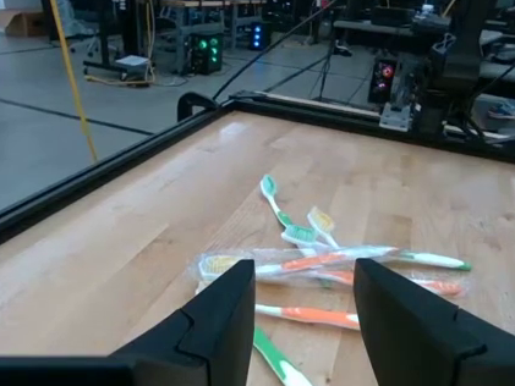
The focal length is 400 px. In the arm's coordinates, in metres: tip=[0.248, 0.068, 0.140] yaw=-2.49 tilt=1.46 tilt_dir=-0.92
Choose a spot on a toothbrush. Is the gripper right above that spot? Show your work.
Toothbrush: pixel (272, 353)
Where the gripper would land: below the image
Offset right in the image: about 0.004 m
Offset up in the image: about 0.103 m
Image right, in the arm's axes = (cos(yaw), sin(yaw)) = (cos(-2.49), sin(-2.49)) = (-0.795, -0.606)
Image up, in the arm's axes = (-sin(yaw), cos(yaw)) = (0.606, -0.795)
Move = offset right * image right + offset up * image up = 0.004 * (-0.795, -0.606) + 0.103 * (0.606, -0.795) = (0.059, -0.084) m
New position = tip + move = (0.248, 0.068) + (0.059, -0.084) = (0.307, -0.016) m
Length of the move = sqrt(0.059^2 + (-0.084)^2) = 0.103 m
Lined up (within 0.02 m)? 0.103 >= 0.02, so no
